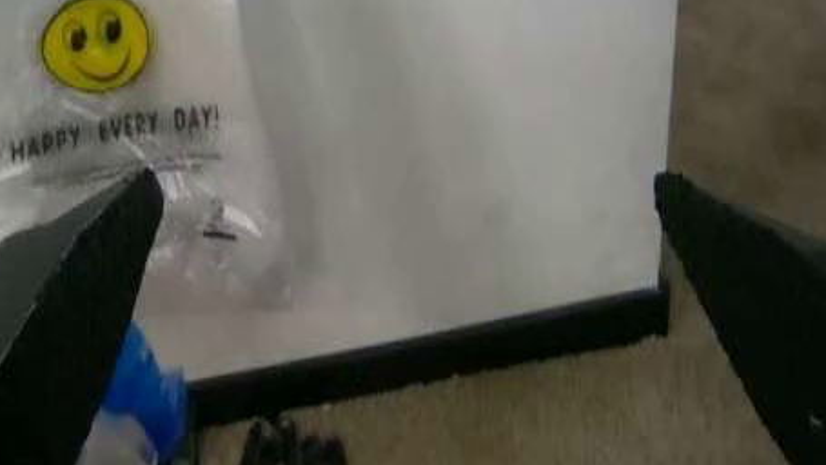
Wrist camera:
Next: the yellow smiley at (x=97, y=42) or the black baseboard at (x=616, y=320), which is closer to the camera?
the yellow smiley
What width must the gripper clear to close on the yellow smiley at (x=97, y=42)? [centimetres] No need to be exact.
about 9 centimetres
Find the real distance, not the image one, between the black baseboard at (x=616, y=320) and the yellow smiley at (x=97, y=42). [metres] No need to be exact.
about 0.57 metres
